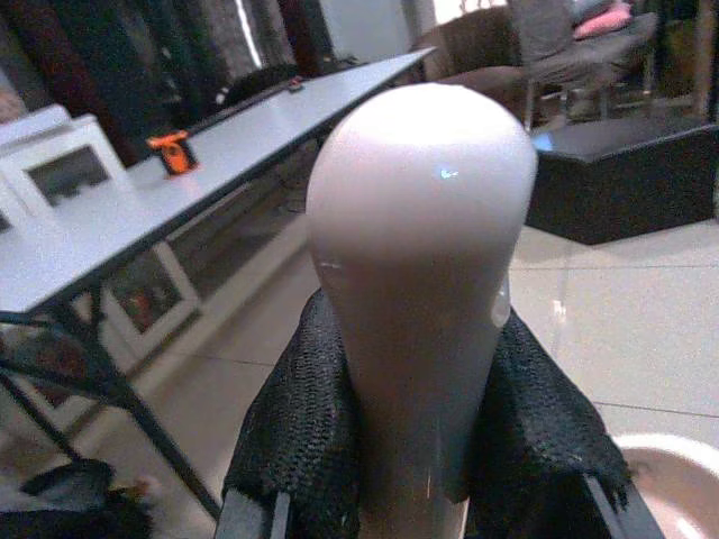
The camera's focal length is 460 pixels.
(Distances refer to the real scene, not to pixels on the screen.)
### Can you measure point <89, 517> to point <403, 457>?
40.3in

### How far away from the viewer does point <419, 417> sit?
2.3in

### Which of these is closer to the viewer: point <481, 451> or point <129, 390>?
point <481, 451>

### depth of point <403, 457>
2.5in

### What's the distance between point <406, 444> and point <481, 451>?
0.5in

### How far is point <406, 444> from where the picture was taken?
2.4in

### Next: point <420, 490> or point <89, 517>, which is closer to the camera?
point <420, 490>

